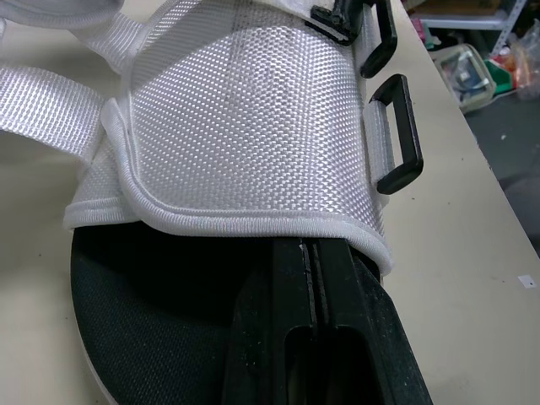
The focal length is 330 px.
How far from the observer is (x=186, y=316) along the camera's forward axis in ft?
0.37

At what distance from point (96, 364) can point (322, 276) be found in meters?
0.09

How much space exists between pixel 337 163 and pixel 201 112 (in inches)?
1.79

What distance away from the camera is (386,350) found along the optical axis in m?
0.06

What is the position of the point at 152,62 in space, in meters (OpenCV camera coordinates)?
(-0.046, -0.054, 0.127)

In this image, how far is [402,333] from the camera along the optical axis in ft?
0.21

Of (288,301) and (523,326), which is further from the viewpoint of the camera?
(523,326)

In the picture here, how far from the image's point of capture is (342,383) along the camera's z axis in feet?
0.20

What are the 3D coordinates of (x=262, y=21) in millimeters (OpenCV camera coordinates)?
(-3, -60, 107)

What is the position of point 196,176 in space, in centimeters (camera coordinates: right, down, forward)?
(-2.2, -0.8, 9.5)

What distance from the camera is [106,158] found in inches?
5.08

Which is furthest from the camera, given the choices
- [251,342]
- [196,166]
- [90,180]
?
[90,180]

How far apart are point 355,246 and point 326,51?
0.07 meters

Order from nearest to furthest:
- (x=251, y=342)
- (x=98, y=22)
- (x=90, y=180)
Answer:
(x=251, y=342) → (x=90, y=180) → (x=98, y=22)

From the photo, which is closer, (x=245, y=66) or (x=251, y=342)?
(x=251, y=342)

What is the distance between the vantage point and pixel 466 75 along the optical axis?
126.0 centimetres

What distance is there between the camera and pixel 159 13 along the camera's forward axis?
0.450 ft

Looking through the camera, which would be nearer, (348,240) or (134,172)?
(348,240)

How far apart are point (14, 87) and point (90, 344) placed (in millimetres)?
111

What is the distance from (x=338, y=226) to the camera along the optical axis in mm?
78

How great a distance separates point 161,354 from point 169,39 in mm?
114

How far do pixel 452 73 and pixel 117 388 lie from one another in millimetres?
1499

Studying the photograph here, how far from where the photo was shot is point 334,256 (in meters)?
0.07
